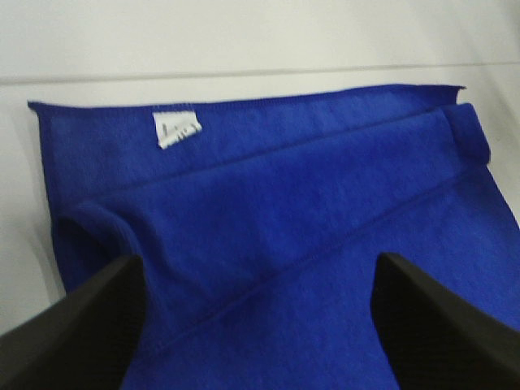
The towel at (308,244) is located 0.12m from the end effector's fingertips.
